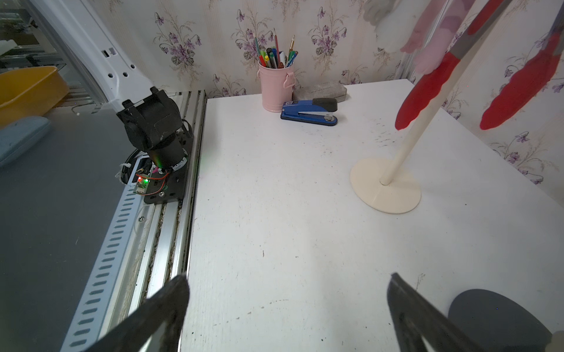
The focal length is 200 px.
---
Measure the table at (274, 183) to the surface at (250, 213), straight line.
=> 0.081 meters
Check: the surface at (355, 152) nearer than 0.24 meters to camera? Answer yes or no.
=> no
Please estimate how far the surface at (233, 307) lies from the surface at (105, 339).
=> 0.249 meters
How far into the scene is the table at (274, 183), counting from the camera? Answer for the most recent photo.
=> 0.415 meters
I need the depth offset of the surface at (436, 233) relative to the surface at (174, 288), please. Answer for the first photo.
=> 0.262 meters
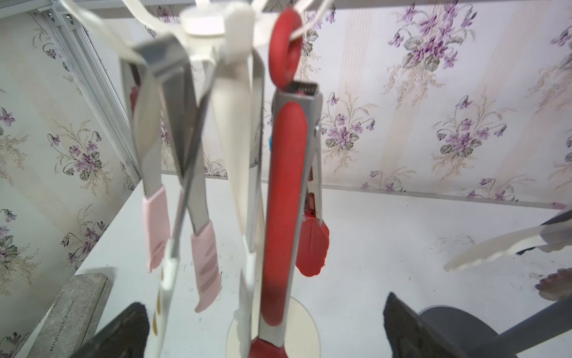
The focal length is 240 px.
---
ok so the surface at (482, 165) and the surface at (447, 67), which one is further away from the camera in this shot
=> the surface at (482, 165)
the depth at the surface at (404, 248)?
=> 0.479 meters
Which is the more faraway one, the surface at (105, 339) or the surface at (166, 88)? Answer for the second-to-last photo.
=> the surface at (166, 88)
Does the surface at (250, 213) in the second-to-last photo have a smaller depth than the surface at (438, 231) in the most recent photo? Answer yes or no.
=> yes
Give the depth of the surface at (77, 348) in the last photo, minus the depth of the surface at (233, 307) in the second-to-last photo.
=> 0.056 meters
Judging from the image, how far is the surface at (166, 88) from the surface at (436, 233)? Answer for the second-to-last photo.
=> 0.788 meters
